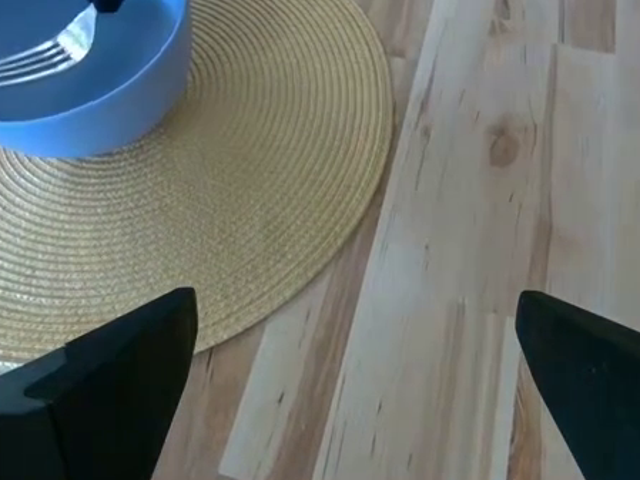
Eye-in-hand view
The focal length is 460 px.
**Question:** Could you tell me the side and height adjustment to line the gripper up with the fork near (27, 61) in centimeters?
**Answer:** Left 19.9 centimeters, up 6.0 centimeters.

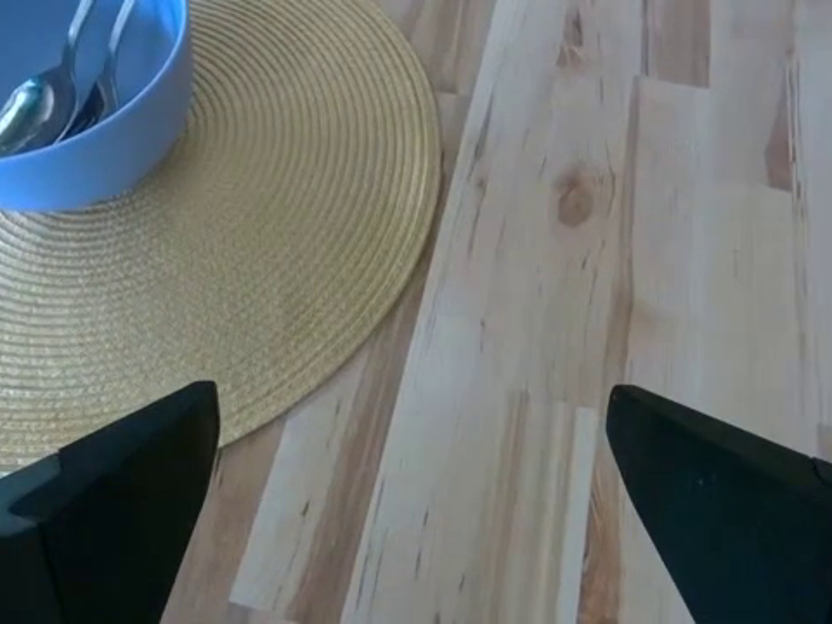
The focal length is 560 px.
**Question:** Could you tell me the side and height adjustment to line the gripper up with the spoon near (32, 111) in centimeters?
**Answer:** Left 17.9 centimeters, up 5.8 centimeters.

